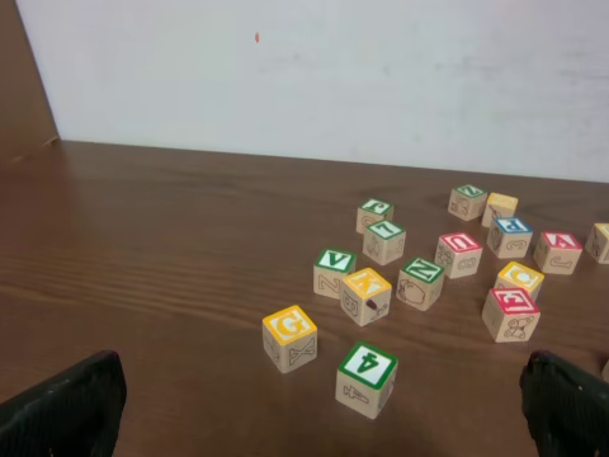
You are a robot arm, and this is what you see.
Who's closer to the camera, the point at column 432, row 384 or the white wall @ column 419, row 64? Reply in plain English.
Going with the point at column 432, row 384.
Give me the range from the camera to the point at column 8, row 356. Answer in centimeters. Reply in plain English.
Approximately 30.8 centimetres.
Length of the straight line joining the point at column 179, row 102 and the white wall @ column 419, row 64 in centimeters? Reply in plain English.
Best guess: 35.3 centimetres.
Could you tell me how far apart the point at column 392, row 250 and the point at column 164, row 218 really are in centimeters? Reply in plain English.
About 26.1 centimetres apart.
